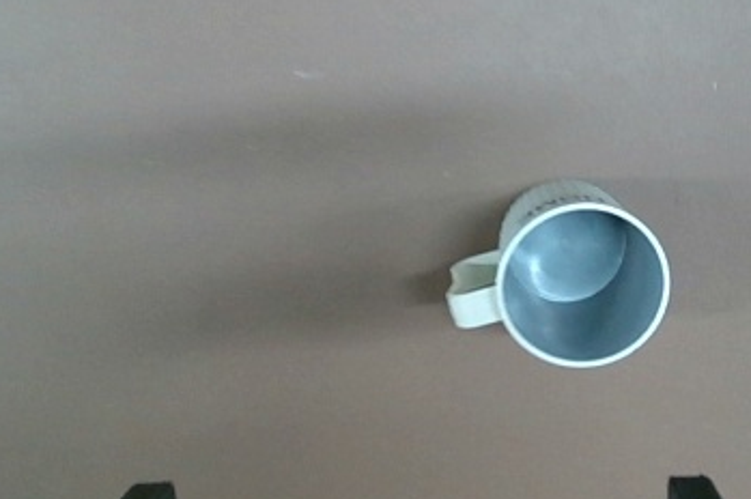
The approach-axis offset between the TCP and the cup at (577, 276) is 331 mm.
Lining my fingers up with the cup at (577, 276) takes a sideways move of 72 mm right.
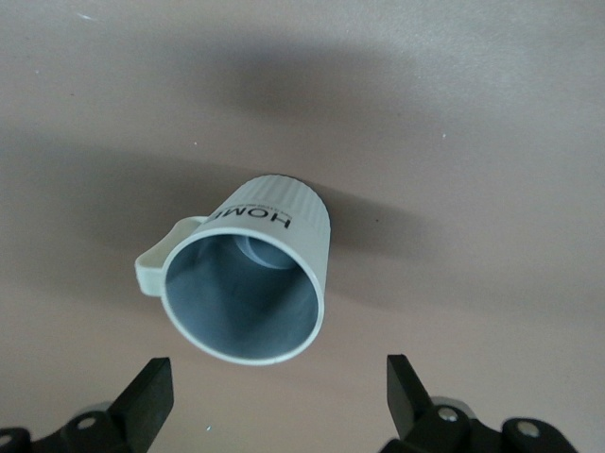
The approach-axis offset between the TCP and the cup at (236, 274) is 101 mm.
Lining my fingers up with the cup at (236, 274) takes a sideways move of 37 mm left.
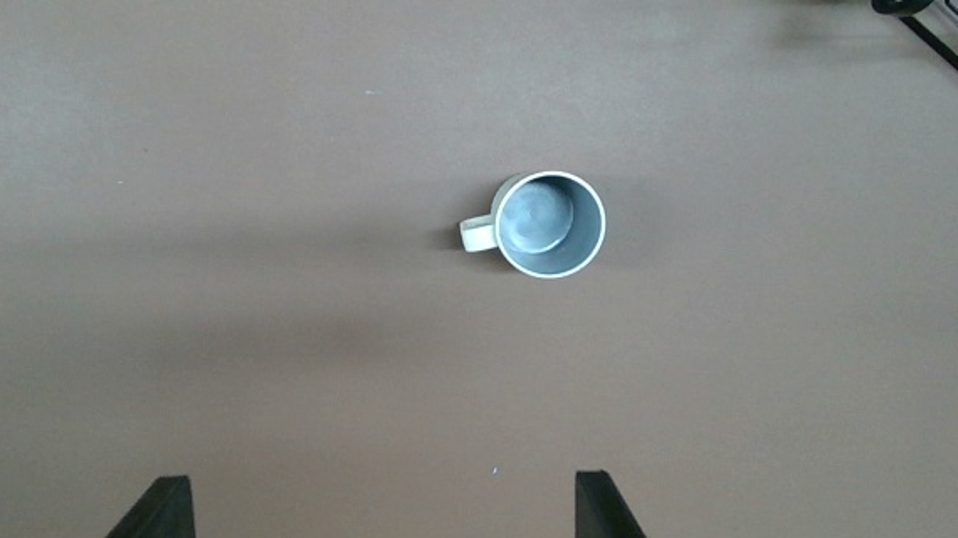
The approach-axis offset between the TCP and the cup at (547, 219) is 429 mm.
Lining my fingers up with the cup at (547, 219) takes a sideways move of 121 mm right.
